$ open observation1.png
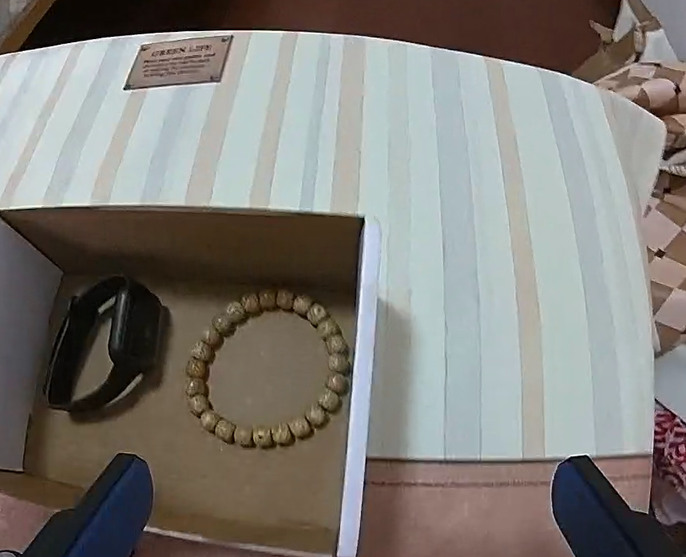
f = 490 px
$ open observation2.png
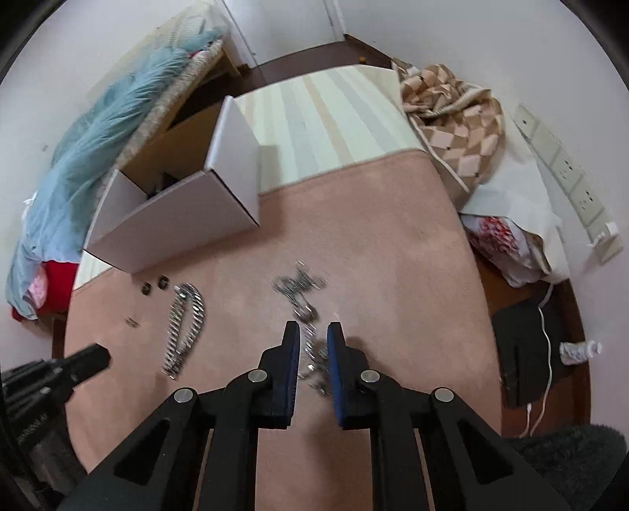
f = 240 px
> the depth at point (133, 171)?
Roughly 22.4 cm.
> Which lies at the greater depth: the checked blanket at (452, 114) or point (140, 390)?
The more distant is the checked blanket at (452, 114).
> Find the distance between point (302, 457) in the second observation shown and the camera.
Close to 11.7 cm.
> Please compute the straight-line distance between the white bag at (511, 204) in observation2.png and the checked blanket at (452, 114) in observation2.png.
About 31.0 cm, straight-line.
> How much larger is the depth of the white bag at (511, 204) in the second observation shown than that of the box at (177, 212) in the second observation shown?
Roughly 21.6 cm farther from the camera.
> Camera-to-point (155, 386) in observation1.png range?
It's 22.4 cm away.
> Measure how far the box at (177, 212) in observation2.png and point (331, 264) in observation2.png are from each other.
Looks like 12.0 cm.
